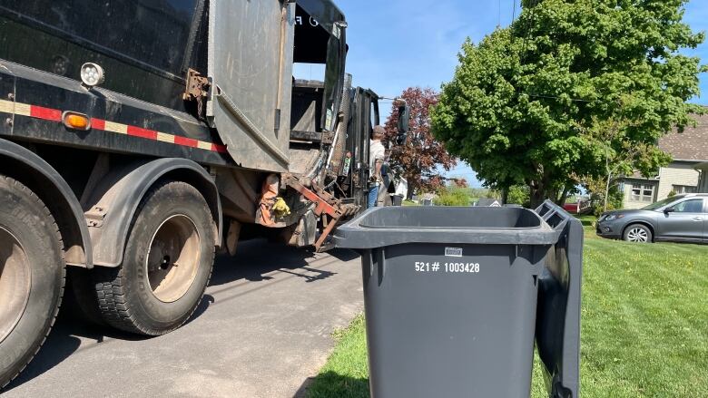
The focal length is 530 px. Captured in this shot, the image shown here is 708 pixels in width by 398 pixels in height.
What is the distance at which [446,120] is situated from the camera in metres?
21.6

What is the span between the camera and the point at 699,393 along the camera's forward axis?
3238 mm

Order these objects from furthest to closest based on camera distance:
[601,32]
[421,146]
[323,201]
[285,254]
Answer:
[421,146], [601,32], [285,254], [323,201]

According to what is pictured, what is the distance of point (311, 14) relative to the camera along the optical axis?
244 inches

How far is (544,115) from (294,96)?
12901mm

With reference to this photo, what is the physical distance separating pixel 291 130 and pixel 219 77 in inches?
119

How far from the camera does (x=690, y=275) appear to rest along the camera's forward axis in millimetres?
7621

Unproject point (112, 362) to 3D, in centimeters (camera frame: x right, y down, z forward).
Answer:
(-161, 108, 352)

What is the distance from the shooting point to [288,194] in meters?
6.12

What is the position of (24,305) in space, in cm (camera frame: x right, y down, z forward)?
(-183, 59, 295)

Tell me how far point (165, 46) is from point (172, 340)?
2.21 metres

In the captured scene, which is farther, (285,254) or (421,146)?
(421,146)

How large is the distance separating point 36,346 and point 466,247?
255 cm

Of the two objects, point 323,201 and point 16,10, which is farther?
point 323,201

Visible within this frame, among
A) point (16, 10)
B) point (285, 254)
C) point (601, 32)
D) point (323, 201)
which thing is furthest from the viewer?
point (601, 32)

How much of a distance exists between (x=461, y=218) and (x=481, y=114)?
17.7m

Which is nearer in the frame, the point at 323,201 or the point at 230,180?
the point at 230,180

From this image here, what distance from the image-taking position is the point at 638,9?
18578 mm

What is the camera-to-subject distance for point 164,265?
4.30m

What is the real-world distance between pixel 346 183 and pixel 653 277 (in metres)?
4.50

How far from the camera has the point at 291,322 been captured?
4.68 meters

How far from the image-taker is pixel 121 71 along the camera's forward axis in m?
3.59

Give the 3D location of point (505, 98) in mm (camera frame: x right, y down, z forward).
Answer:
(5537, -3691, 19422)
